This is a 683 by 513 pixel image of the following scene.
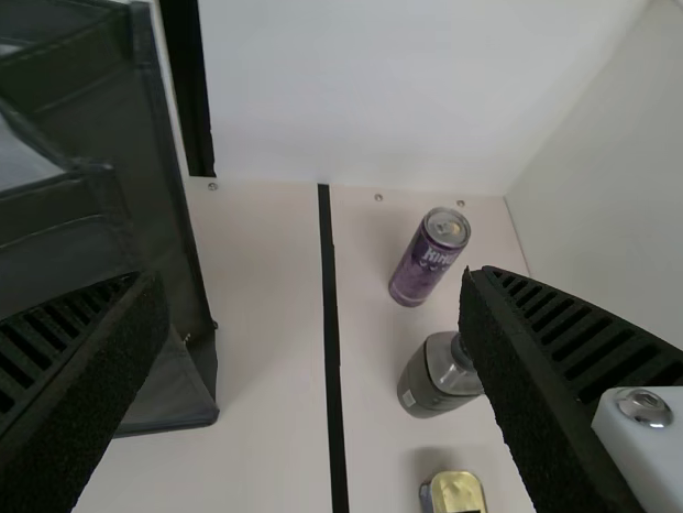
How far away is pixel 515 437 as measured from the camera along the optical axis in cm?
8.1

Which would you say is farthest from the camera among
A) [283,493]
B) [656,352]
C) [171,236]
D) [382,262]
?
[382,262]

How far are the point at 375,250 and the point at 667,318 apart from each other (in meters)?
0.35

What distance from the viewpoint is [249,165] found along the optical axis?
64.1cm

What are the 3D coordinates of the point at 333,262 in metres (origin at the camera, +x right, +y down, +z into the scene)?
(-0.011, 0.008, 0.612)

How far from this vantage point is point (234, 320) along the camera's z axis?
1.776ft

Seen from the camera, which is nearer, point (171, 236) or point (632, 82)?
point (171, 236)

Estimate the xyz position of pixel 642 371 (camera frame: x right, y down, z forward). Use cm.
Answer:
(5.0, 1.9, 7.1)

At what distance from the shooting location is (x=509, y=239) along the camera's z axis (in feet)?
2.27

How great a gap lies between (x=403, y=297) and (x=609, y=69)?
377 millimetres

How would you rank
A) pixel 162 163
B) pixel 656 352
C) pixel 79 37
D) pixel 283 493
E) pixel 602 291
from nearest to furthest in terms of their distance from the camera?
pixel 656 352
pixel 79 37
pixel 162 163
pixel 283 493
pixel 602 291

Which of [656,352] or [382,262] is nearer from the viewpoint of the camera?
[656,352]

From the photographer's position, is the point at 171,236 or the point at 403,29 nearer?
the point at 171,236

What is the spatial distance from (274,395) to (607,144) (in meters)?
0.50

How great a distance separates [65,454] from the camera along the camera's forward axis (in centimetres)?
7.0

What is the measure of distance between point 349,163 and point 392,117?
102mm

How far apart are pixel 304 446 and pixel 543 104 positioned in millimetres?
528

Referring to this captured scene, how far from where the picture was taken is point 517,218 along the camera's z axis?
0.70m

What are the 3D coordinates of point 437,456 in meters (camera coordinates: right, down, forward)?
(0.110, 0.230, 0.496)

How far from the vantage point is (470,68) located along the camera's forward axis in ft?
1.71

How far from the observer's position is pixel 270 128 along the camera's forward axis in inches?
23.03

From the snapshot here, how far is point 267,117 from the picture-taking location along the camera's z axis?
1.865ft

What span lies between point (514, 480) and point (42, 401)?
54.9cm
